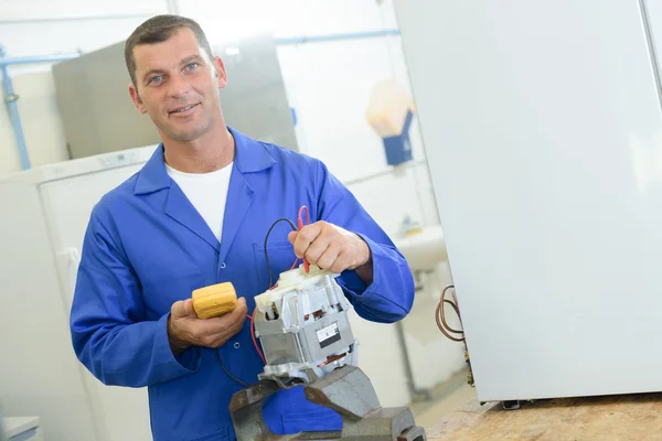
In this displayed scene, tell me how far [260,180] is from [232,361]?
1.13 feet

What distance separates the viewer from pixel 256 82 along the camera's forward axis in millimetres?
2793

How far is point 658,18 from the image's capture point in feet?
3.77

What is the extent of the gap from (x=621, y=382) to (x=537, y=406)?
0.54 feet

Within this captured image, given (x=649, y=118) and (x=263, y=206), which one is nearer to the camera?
(x=649, y=118)

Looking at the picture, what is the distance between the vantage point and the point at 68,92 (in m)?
2.65

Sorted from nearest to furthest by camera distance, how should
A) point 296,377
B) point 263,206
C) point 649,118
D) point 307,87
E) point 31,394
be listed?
point 296,377
point 649,118
point 263,206
point 31,394
point 307,87

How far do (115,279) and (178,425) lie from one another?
286 mm

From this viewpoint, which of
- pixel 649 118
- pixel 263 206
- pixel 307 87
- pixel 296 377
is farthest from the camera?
pixel 307 87

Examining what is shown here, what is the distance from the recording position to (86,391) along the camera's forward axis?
2.29m

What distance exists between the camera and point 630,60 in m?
1.17

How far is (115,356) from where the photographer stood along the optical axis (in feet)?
4.28

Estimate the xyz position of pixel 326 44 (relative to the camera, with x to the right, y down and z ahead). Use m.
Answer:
(-0.03, -0.90, 3.87)

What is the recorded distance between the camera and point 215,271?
1371mm

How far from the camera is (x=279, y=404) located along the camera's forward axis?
52.9 inches

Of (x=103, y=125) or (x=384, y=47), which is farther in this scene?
(x=384, y=47)

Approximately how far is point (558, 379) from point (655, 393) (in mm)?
157

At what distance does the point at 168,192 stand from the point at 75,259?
37.7 inches

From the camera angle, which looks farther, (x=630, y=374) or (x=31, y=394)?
(x=31, y=394)

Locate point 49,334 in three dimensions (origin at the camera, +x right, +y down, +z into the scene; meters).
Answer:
(-0.88, 0.36, 2.35)

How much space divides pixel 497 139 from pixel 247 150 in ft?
1.58

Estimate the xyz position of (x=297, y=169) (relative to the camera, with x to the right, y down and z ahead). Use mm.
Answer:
(-65, -99, 1462)

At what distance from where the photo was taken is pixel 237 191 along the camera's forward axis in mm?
1415
